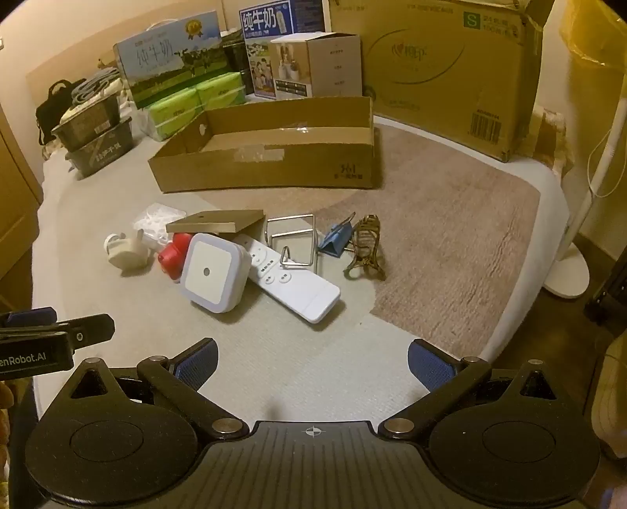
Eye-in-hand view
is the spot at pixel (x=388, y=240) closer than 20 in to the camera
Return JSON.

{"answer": true}

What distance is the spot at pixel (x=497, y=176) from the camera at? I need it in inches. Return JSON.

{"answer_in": 14.5}

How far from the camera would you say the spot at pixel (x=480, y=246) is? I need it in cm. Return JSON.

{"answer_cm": 28.4}

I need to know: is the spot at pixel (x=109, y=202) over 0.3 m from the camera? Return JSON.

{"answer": true}

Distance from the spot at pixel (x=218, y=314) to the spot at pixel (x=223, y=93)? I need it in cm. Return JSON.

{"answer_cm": 62.1}

